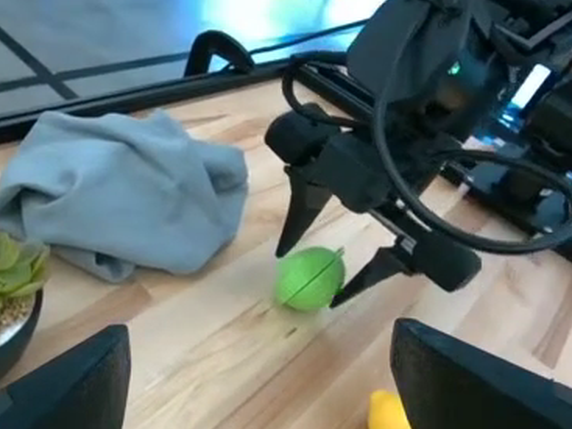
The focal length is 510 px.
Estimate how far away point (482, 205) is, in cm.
65.7
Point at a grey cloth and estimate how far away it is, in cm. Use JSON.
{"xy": [125, 189], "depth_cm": 39.1}
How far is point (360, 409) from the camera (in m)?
0.375
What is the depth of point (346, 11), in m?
4.264
